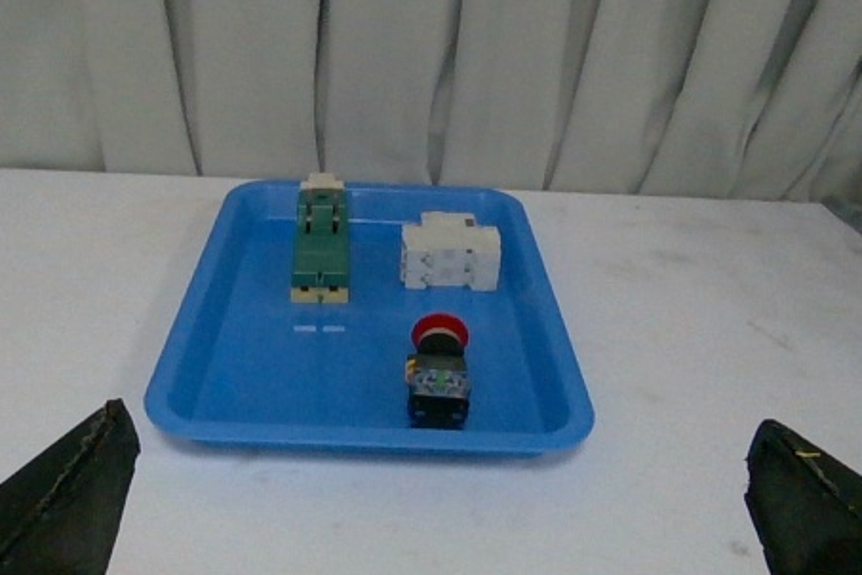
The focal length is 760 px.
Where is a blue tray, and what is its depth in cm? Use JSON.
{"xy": [257, 370], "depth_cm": 51.8}
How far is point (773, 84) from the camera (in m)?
0.69
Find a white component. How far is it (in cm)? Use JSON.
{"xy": [448, 250], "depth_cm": 59.1}
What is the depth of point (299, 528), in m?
0.41
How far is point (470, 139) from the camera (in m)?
0.72
